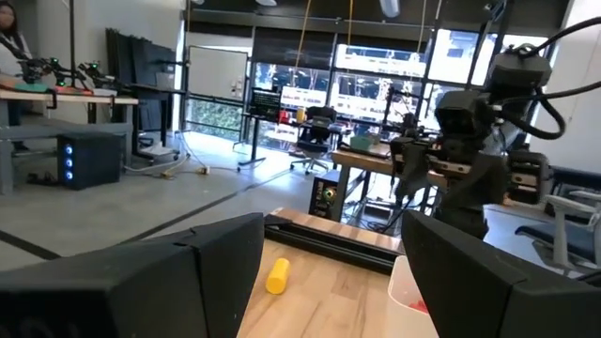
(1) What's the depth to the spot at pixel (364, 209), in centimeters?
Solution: 285.8 centimeters
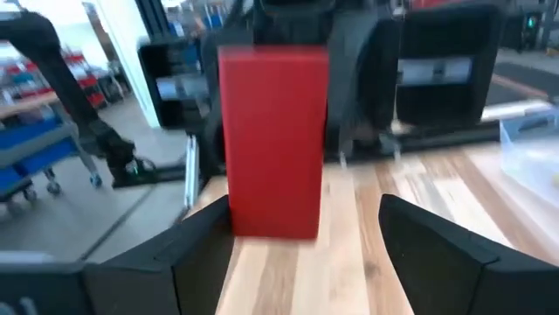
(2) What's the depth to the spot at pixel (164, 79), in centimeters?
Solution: 16.4 centimeters
